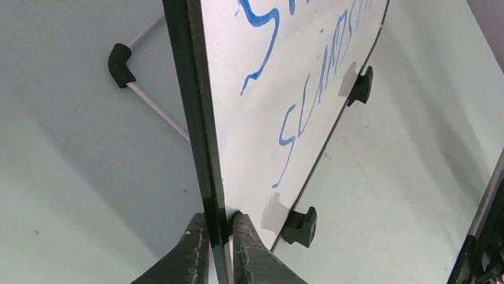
finger-to-whiteboard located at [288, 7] gap ... 0.078 m
